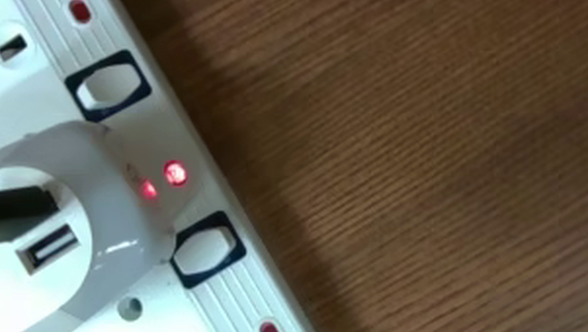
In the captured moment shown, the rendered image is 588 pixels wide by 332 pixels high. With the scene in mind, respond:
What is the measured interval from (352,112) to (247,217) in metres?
0.046

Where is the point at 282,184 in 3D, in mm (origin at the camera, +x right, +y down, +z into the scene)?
(-4, 6, 201)

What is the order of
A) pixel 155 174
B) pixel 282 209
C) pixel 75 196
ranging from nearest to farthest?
pixel 75 196
pixel 155 174
pixel 282 209

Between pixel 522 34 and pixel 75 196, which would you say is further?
pixel 522 34

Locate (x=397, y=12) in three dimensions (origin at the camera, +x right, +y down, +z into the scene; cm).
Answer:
(3.2, -4.7, 19.9)

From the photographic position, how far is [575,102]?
0.637 ft

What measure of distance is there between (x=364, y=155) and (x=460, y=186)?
0.103 ft

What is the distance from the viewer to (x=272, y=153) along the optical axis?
20.2cm

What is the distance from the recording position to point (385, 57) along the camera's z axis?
0.653ft

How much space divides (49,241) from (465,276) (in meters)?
0.122

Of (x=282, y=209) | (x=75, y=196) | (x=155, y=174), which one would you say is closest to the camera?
(x=75, y=196)

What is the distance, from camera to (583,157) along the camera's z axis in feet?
0.635

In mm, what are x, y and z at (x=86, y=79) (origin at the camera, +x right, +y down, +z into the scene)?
(-58, -24, 182)

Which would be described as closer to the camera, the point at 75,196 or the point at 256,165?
the point at 75,196

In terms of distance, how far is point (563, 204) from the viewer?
19.4 centimetres

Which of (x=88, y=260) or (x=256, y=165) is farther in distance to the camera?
(x=256, y=165)

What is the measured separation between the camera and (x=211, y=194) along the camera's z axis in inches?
7.27

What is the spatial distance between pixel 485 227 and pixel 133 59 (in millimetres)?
118

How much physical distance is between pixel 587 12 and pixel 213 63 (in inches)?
4.55

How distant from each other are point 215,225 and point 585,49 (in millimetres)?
123

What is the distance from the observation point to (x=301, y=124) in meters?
0.201

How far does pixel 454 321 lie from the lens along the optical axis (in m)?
0.197

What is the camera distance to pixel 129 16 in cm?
20.6
